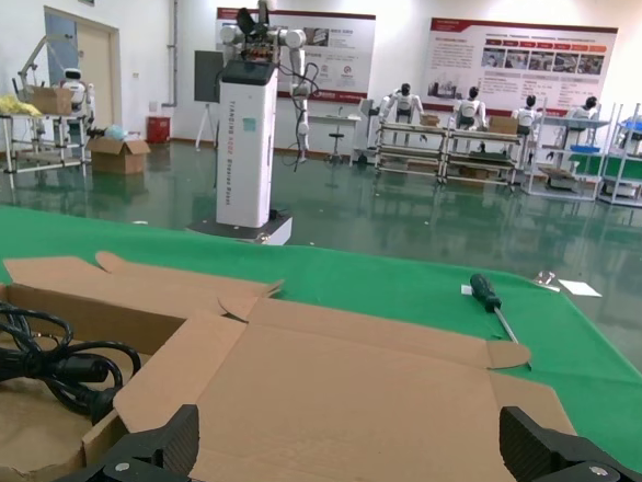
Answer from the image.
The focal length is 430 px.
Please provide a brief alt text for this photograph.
A robotic gripper's view over a green-covered table in a spacious indoor workshop, with several robots in the background.

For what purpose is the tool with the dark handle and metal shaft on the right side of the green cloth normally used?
It is a screwdriver, which is normally used for tightening or loosening screws.

For this image, is the camera closer to the point at (68, 55) or not, when compared with the point at (369, 400)? Reply YES or NO.
NO.

Between the point at (509, 219) and the point at (611, 432), what's closest to the camera? Use a full sentence.
The nearer to the camera, of the point at (509, 219) and the point at (611, 432), is the point at (611, 432).

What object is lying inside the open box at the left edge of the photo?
A coiled black cable.

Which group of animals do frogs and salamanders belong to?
Frogs and salamanders belong to the amphibians.

distance from camera to the point at (107, 87)? Use a full sentence.
In this image, the depth of the point at (107, 87) is roughly 5.80 meters.

